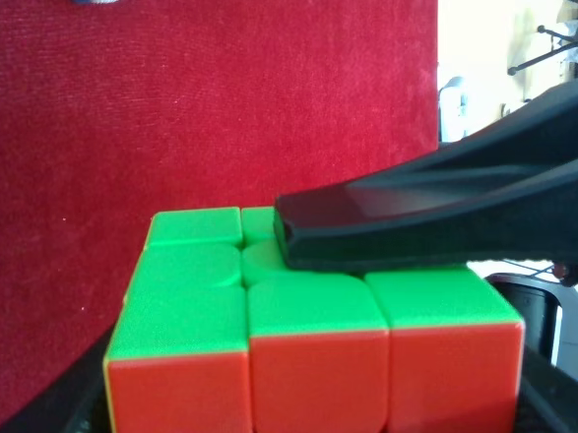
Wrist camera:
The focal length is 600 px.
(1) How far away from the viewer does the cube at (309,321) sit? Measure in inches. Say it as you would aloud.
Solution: Three inches.
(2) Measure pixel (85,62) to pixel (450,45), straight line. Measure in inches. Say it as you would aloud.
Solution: One hundred inches.
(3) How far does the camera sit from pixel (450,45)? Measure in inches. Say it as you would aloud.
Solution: One hundred four inches.
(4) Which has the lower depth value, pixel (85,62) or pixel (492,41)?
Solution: Pixel (85,62).
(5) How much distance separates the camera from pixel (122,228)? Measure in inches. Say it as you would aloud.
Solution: Fifteen inches.
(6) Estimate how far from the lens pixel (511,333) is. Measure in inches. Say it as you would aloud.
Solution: Three inches.
